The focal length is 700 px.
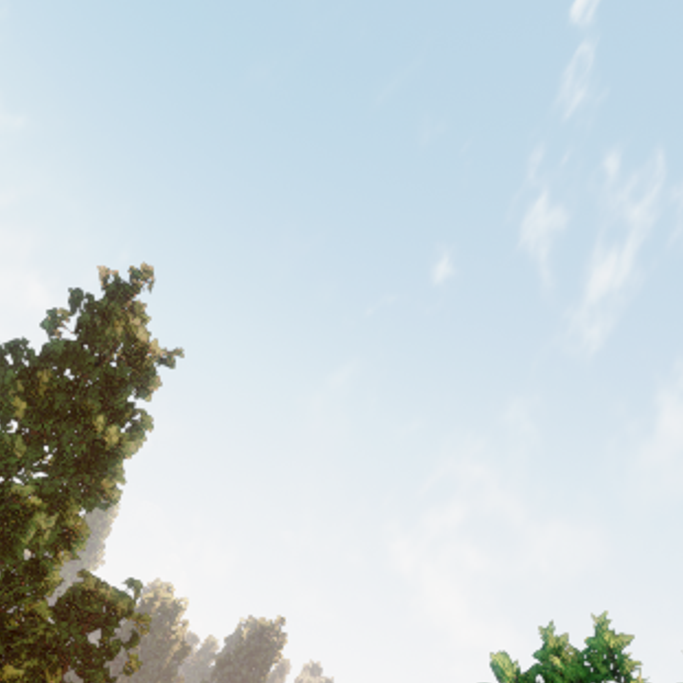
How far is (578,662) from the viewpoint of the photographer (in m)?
3.15

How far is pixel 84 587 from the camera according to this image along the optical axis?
32.3 m

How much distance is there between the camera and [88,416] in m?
31.9

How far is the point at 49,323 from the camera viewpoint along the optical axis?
3588cm

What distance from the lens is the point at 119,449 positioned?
3270cm

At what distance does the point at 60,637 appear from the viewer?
98.0ft

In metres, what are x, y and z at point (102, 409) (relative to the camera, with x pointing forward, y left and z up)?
(34.32, 12.09, -3.77)

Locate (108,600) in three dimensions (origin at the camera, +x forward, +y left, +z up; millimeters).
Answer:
(32642, 11810, -13244)

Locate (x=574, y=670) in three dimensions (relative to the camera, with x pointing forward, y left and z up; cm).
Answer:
(316, -110, -159)

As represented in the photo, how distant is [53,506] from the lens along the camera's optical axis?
30835 millimetres

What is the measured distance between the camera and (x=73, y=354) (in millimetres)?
34742

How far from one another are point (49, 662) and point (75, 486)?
34.0 ft

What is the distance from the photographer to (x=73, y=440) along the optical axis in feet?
104
